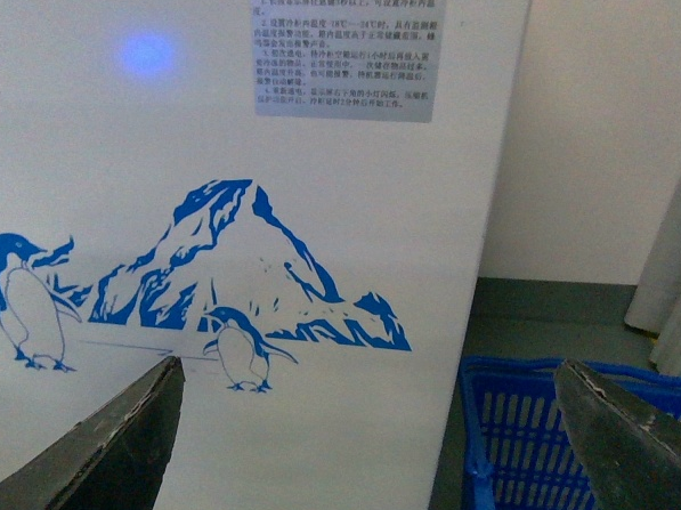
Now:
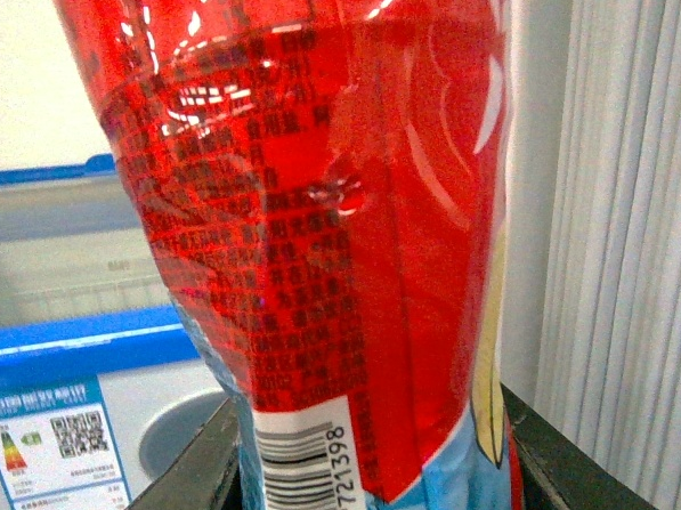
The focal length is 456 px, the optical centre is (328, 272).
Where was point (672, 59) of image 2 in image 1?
out of view
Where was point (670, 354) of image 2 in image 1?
out of view
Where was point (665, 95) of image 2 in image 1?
out of view
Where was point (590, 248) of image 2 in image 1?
out of view
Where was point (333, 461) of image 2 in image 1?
out of view
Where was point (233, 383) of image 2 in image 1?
moved
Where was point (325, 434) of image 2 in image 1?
out of view
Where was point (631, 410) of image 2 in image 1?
out of view
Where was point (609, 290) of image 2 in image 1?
out of view
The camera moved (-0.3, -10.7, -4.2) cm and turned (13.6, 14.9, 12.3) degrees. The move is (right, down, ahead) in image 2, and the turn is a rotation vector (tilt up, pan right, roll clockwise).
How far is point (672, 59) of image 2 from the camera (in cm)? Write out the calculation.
Match in image 1: out of view, so can't triangulate
Depth ≈ 47.2 cm
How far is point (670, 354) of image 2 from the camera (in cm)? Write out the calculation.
Match in image 1: out of view, so can't triangulate
Depth ≈ 52.7 cm
